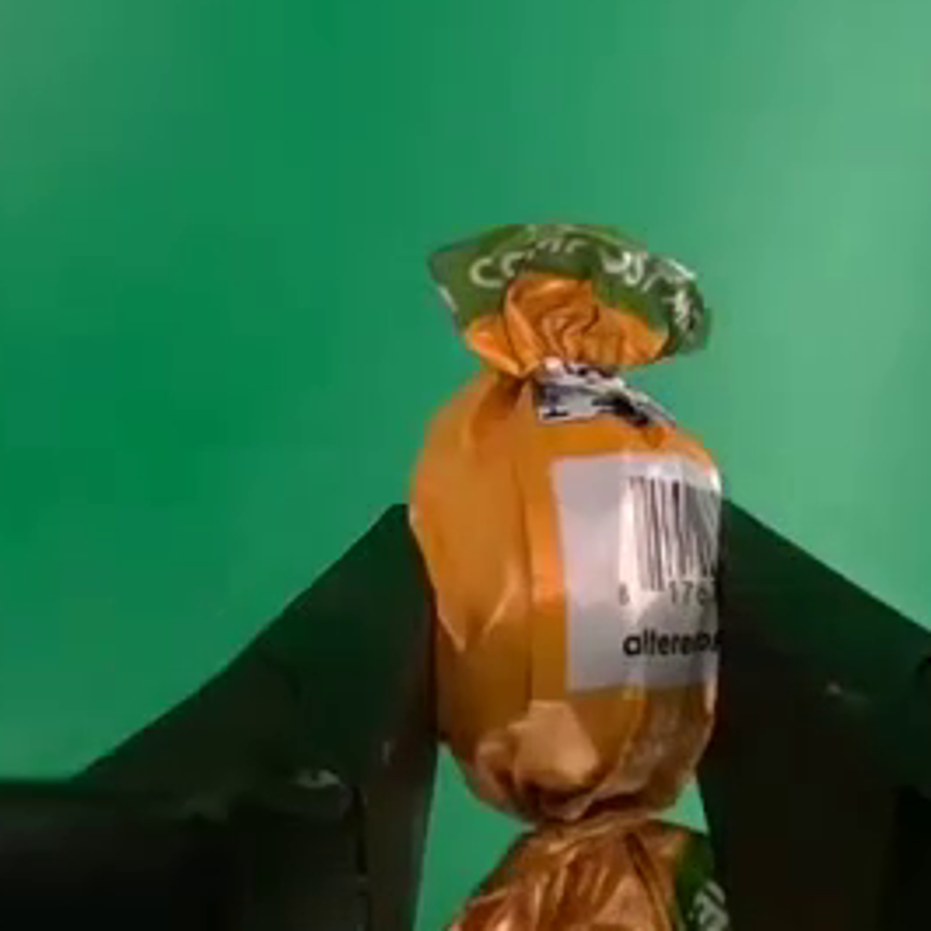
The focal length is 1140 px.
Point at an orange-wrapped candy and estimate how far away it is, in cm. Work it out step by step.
Location: (561, 484)
Edge pixels: (439, 608), (712, 598)
Span in the image = sqrt((712 - 439)^2 + (608 - 598)^2) = 273 px
Real span: about 2.1 cm
Distance = focal length * real span / span in the image = 1140 * 2.1 / 273 = 8.8 cm
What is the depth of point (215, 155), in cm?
20.6
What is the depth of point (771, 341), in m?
0.257
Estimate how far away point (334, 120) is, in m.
0.214
